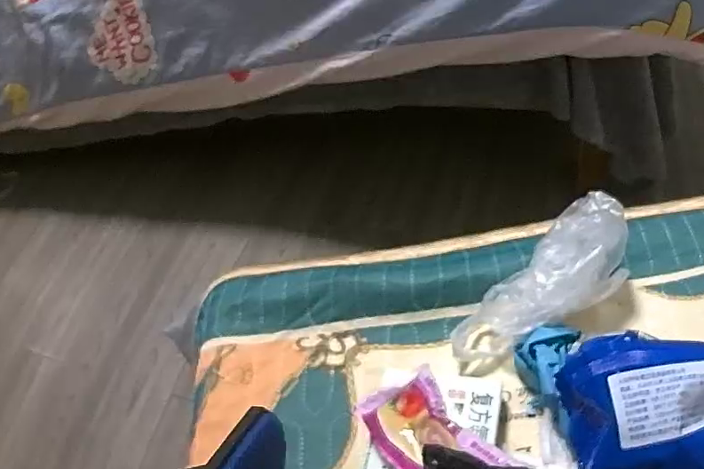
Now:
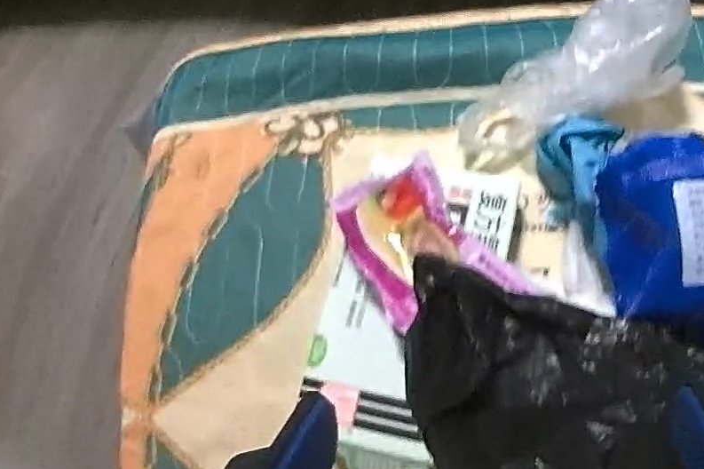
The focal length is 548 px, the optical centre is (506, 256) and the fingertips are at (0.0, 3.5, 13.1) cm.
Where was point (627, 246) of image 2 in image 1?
[581, 426]
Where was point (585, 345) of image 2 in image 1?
out of view
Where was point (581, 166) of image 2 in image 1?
[545, 367]
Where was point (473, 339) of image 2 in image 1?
out of view
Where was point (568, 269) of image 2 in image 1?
[544, 445]
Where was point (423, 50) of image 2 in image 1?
[418, 276]
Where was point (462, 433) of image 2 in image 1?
out of view
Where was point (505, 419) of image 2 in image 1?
out of view
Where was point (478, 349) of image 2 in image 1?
out of view
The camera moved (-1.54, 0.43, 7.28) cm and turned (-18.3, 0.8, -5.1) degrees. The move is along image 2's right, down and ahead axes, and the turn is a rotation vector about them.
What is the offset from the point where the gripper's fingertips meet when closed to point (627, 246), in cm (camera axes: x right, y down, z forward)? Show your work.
Same point in image 1: (581, 426)
Lens distortion: small
Corrected for the turn = (581, 426) rotated by (18.3, -0.8, 5.1) degrees = (563, 251)
Shift in x = 563 − 627 = -64 px
Pixels from centre = 563 − 506 = 57 px
Depth = (focal length × move right − pixels from centre × move ahead) / shift = (548 × (-1.54) − 57 × 7.28) / (-64) = (-843.92 − 414.96) / (-64) = -1258.88 / (-64) = 19.7 cm
Right of the camera = (x − centre x) × depth / focal length = (627 − 506) × 19.7 / 548 = 4.3 cm
Down from the camera = (y − centre y) × depth / focal length = (246 − 256) × 19.7 / 548 = -0.4 cm
From the fingertips = (right, down, depth) − fingertips = (4.3, -0.4, 19.7) − (0.0, 3.5, 13.1) = (4.3, -3.9, 6.6) cm
Would the fingertips close on that exact spot? no
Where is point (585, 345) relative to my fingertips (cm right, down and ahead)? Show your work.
Same point in image 1: out of view, so can't triangulate
Estimated depth ≈ 15.8 cm
Right of the camera = (x − centre x) × depth / focal length = (585 − 506) × 15.8 / 548 = 2.3 cm
Down from the camera = (y − centre y) × depth / focal length = (345 − 256) × 15.8 / 548 = 2.6 cm
From the fingertips = (right, down, depth) − fingertips = (2.3, 2.6, 15.8) − (0.0, 3.5, 13.1) = (2.3, -0.9, 2.7) cm
Would the fingertips close on that exact spot? no
